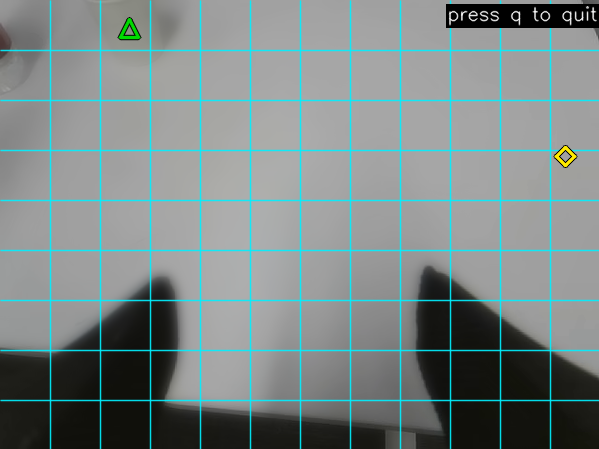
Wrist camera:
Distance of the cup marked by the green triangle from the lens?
44.7 centimeters
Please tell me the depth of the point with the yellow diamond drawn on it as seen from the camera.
43.1 centimeters
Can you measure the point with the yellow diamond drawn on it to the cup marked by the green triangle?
43.1 centimeters
